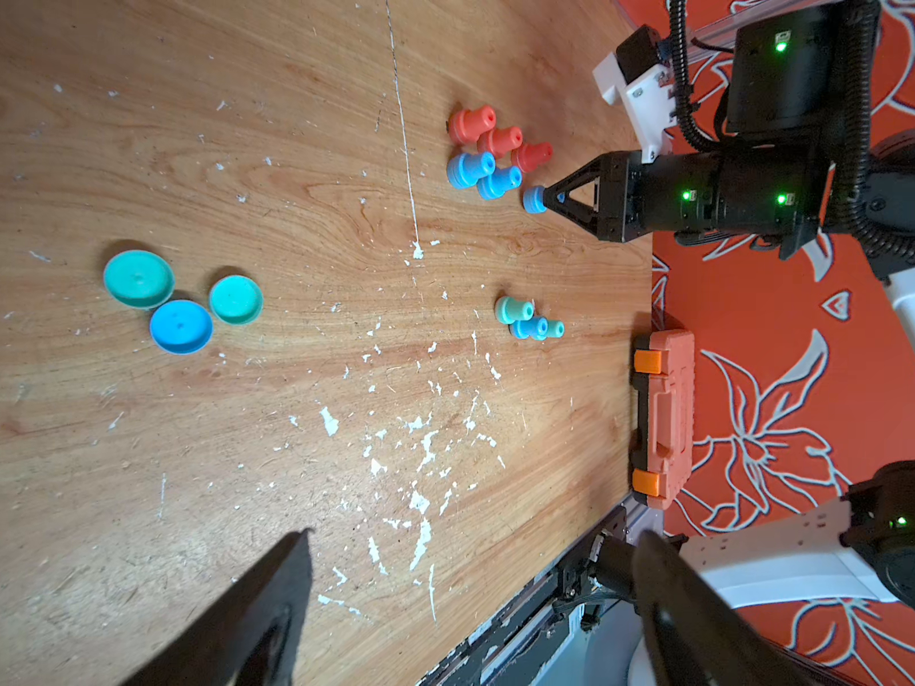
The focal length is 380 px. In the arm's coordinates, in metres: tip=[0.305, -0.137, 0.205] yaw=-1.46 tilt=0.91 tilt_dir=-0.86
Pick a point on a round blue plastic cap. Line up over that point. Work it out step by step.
Round blue plastic cap: at (179, 320)
Spot straight below the gripper: (234, 424)
Error right in the image ≈ -0.027 m
Error up in the image ≈ 0.056 m
Image right, in the arm's axes = (cos(yaw), sin(yaw)) = (cos(-1.46), sin(-1.46)) = (0.111, -0.994)
Image up, in the arm's axes = (-sin(yaw), cos(yaw)) = (0.994, 0.111)
Move = error right · image right + error up · image up = -0.027 · (0.111, -0.994) + 0.056 · (0.994, 0.111) = (0.053, 0.033) m
Target = tip + move = (0.305, -0.137) + (0.053, 0.033) = (0.358, -0.104) m
Length of the move = √(0.053² + 0.033²) = 0.062 m
Lined up to begin with (within 0.02 m)? 0.062 ≥ 0.02, so no
